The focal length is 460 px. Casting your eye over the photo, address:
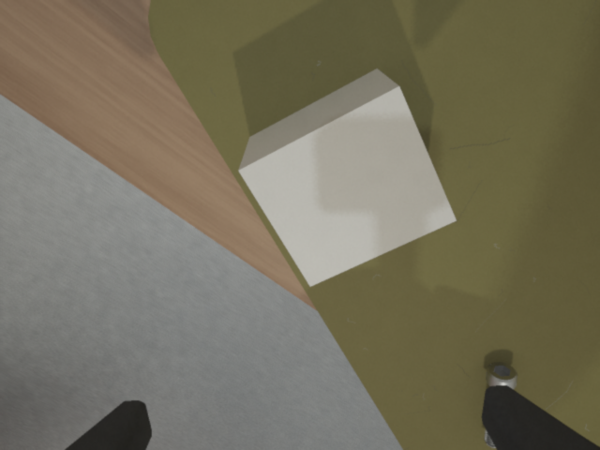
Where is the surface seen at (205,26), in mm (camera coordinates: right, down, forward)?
(-30, -62, 146)

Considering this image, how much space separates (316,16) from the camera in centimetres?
14.5

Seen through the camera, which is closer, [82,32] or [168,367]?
[82,32]

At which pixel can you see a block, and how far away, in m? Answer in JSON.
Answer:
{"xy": [346, 178], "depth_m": 0.130}

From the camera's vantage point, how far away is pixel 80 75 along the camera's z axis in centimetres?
15.3

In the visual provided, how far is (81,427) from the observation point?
1244mm

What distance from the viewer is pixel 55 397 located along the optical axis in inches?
47.15

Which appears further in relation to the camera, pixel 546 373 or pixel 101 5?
pixel 546 373

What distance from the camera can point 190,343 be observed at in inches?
44.32

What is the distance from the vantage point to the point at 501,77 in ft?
0.502

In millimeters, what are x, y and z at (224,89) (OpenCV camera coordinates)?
(-25, -45, 154)

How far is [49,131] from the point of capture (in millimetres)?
899

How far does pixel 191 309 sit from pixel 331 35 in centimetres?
100.6

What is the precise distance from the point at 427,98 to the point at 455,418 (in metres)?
0.153

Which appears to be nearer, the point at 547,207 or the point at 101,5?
the point at 101,5

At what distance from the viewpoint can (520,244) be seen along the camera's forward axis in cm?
18.0

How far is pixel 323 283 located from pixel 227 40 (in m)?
0.097

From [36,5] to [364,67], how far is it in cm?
10.5
